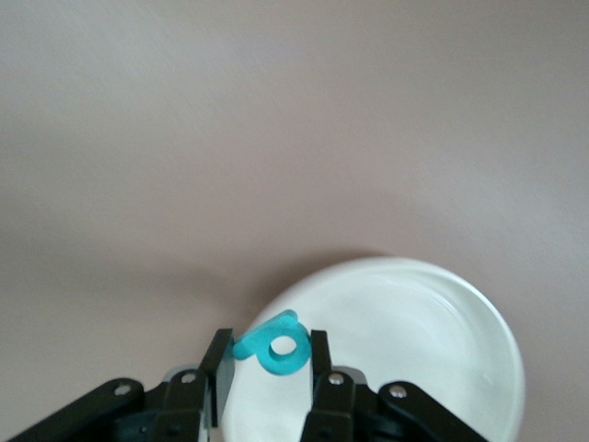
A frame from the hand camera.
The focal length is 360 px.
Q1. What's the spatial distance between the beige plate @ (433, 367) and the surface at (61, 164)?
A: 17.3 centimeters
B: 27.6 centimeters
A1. B: 27.6 centimeters

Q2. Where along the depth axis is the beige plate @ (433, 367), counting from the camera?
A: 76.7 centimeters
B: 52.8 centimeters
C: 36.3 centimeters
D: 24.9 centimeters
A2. D: 24.9 centimeters

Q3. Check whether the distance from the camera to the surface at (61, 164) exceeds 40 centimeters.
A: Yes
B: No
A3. B: No

